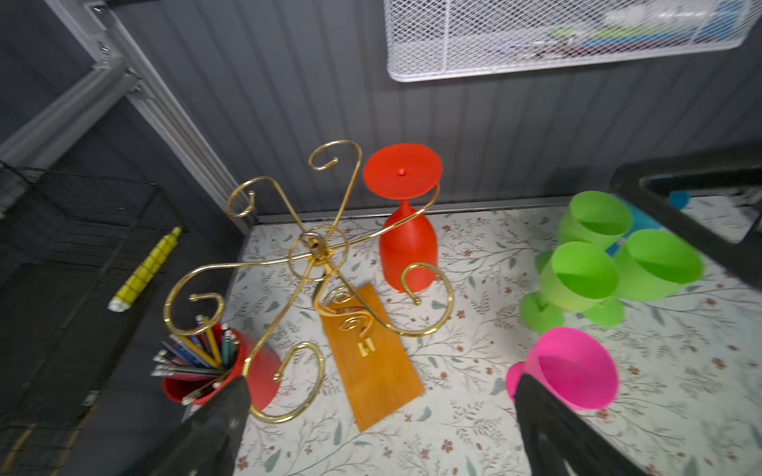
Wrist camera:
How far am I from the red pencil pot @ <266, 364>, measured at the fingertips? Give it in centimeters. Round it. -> Straight-line range from the fingertips to the red pencil pot @ <266, 364>: 43 cm.
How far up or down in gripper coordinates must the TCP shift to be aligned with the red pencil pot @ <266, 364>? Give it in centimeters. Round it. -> In the tool frame, the vertical correction needed to align with the red pencil pot @ <266, 364> is 29 cm down.
